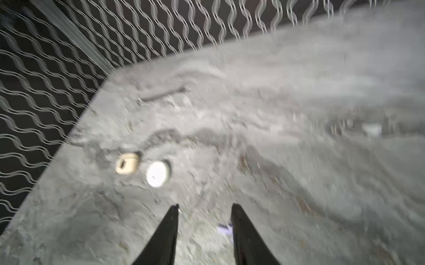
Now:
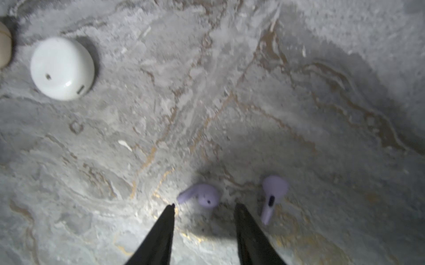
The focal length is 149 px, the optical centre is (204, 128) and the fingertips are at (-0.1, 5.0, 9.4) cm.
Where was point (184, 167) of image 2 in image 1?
[205, 223]
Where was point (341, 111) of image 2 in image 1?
[279, 193]
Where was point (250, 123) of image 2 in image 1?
[236, 199]
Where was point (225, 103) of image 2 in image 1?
[225, 189]
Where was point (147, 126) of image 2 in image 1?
[189, 200]
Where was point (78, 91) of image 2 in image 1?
[162, 183]
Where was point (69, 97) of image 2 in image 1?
[159, 186]
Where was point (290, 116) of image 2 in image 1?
[255, 196]
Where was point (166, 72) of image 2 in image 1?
[199, 174]
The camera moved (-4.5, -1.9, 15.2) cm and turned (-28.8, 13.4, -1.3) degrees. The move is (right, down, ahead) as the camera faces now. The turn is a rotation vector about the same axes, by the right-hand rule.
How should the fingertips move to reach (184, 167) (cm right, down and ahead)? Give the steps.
In image 1: (205, 223)
Lens distortion: small, but non-square pixels can throw off triangulation
Estimated depth ≈ 12.0 cm
Right of the camera ≈ -1.7 cm
Down from the camera ≈ 2.9 cm
Offset = (right, down, depth) − fingertips = (-1.7, 2.9, 12.0) − (-0.1, 5.0, 9.4) = (-1.6, -2.1, 2.6) cm
Would the fingertips close on that exact spot? no
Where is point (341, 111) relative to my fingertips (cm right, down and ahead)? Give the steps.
In image 1: (279, 193)
Lens distortion: small
Without the rotation = (279, 193) rotated by (28.8, -13.4, 1.3) degrees = (234, 113)
Disparity in x = 234 − 341 = -107 px
Pixels from centre = 234 − 204 = 30 px
Depth = (focal length × move right − pixels from centre × move ahead) / disparity = (149 × (-4.5) − 30 × 15.2) / (-107) = (-670.5 − 456) / (-107) = -1126.5 / (-107) = 10.5 cm
Right of the camera = (x − centre x) × depth / focal length = (341 − 204) × 10.5 / 149 = 9.7 cm
Down from the camera = (y − centre y) × depth / focal length = (111 − 128) × 10.5 / 149 = -1.2 cm
Offset = (right, down, depth) − fingertips = (9.7, -1.2, 10.5) − (-0.1, 5.0, 9.4) = (9.8, -6.2, 1.1) cm
Would the fingertips close on that exact spot? no
